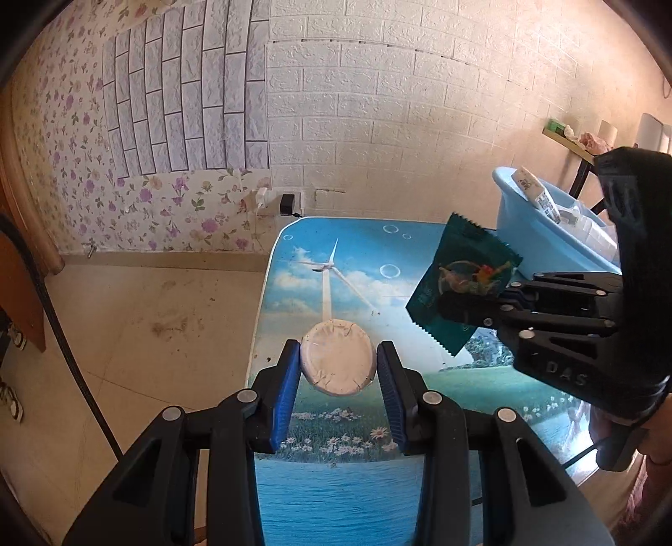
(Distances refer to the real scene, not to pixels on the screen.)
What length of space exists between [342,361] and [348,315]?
9.9 cm

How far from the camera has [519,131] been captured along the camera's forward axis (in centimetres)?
56.6

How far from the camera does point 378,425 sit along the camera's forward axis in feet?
0.480

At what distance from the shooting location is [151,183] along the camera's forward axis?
71.3 centimetres

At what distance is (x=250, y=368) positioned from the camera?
171 mm

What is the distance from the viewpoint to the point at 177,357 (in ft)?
2.386

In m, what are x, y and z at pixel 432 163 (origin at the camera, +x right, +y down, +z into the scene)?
(0.288, -0.358, 0.691)

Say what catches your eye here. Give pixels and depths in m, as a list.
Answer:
- white round wrapped disc (337, 357): 0.114 m
- light blue tub (542, 239): 0.204 m
- packet (462, 281): 0.142 m

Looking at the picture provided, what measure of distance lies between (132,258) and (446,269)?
52.53 inches

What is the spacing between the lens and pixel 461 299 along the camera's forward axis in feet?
0.459

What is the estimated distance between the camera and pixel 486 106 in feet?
1.751

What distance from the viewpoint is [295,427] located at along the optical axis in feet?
0.469

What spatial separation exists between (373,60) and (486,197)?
1.901 ft

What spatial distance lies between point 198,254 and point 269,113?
63.9 centimetres

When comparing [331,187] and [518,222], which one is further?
[331,187]

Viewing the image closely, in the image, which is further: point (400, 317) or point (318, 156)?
point (318, 156)

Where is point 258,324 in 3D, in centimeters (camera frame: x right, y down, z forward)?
(-6.4, 3.5, 20.0)
